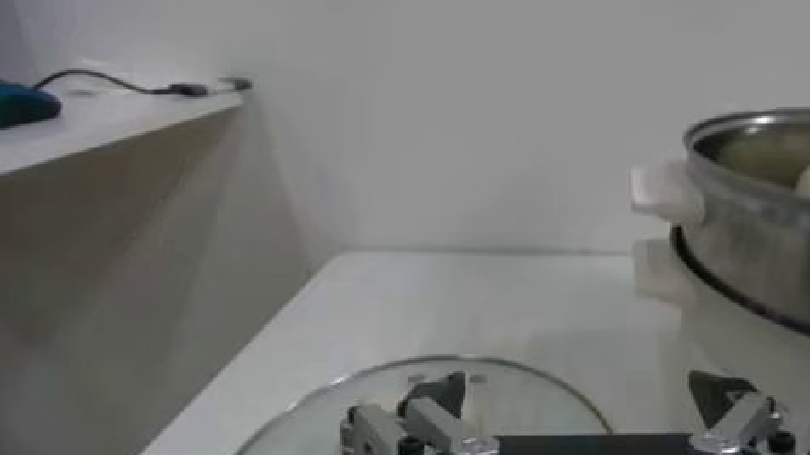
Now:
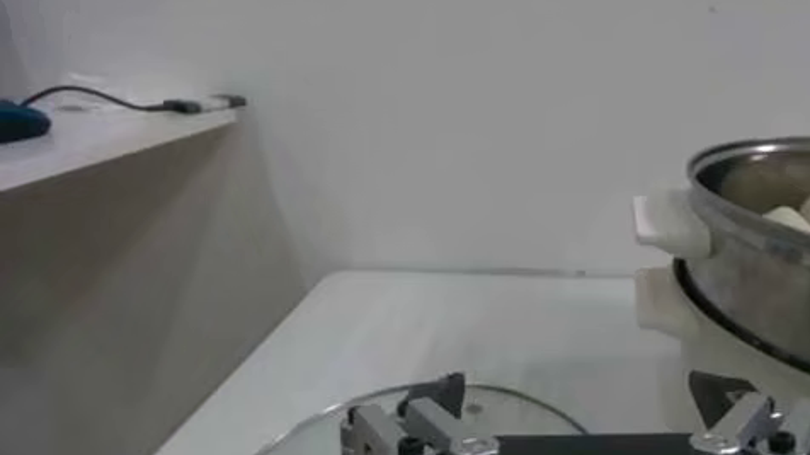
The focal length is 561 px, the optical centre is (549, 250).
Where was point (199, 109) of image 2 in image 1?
[205, 92]
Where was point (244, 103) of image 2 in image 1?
[249, 86]
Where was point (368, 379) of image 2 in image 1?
[375, 353]
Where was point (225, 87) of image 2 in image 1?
[230, 71]
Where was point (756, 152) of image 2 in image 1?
[753, 124]
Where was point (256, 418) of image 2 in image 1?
[266, 391]
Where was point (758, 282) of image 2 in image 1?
[753, 245]
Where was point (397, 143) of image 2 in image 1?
[400, 124]
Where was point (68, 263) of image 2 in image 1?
[81, 247]
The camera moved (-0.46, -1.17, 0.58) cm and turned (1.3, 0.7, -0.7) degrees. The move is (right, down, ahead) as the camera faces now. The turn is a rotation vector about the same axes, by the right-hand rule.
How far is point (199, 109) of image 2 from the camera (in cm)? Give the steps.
Match in image 1: (205, 92)
Lens distortion: small
With the camera's turn undone = (205, 92) rotated by (-1.3, -0.7, 0.7) degrees = (200, 100)
Parallax in y = 100 - 109 = -9 px, too small to triangulate
Estimated depth: about 61.8 cm
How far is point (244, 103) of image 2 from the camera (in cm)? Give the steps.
Match in image 1: (249, 86)
Lens distortion: small
With the camera's turn undone = (249, 86) rotated by (-1.3, -0.7, 0.7) degrees = (244, 95)
Parallax in y = 95 - 103 = -8 px, too small to triangulate
Estimated depth: about 66.7 cm
